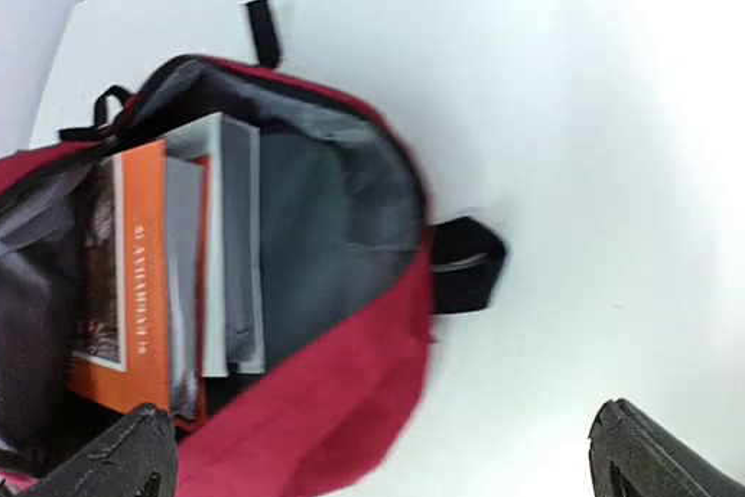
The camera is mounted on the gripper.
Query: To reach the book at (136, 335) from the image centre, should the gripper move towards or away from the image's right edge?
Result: Away from.
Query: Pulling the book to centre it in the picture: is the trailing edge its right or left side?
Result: Left.
